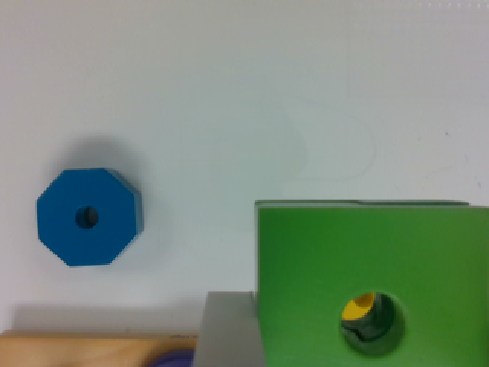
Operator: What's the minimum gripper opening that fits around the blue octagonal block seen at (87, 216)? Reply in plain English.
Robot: Close to 7.1 cm.
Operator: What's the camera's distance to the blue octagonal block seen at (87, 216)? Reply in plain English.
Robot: It's roughly 35.8 cm from the lens.
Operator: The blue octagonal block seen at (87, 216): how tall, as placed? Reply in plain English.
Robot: It's 2.8 cm tall.
